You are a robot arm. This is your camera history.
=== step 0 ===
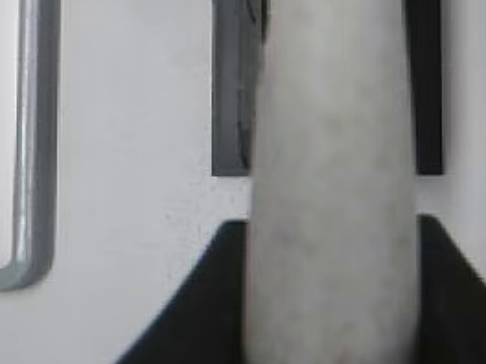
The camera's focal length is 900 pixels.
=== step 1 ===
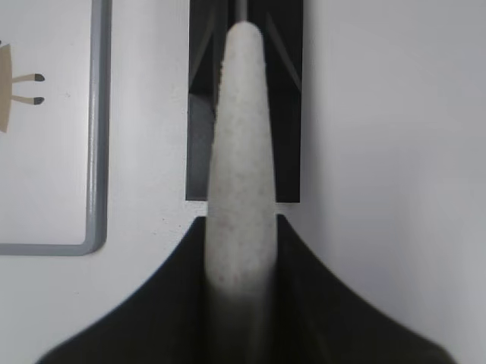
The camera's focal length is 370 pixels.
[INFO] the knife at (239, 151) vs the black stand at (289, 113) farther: the black stand
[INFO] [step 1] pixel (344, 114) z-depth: 25.4 cm
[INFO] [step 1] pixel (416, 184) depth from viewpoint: 25.3 cm
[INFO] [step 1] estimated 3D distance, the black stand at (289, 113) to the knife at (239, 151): 16.5 cm
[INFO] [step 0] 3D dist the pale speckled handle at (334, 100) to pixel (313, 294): 2.0 cm
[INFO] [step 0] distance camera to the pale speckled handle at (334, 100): 9.3 cm
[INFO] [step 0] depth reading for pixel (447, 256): 10.4 cm
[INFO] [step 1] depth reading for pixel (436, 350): 5.6 cm
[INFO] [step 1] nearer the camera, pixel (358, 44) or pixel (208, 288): pixel (208, 288)
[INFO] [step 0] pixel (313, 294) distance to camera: 8.7 cm
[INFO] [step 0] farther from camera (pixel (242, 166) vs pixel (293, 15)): pixel (242, 166)
